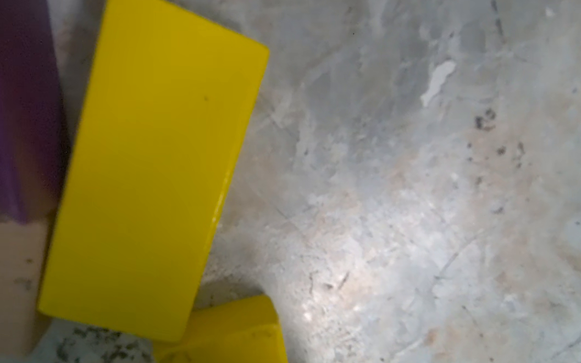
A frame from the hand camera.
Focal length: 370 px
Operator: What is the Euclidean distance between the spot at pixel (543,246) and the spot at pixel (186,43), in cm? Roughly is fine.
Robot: 11 cm
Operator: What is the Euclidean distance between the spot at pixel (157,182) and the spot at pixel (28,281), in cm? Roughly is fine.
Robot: 3 cm
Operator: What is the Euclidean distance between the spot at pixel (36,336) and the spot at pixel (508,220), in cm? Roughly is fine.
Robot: 12 cm
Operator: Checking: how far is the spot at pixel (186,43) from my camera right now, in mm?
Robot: 69 mm
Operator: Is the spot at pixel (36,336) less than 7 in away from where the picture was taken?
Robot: yes
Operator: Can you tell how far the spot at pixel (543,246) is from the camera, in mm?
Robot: 116 mm
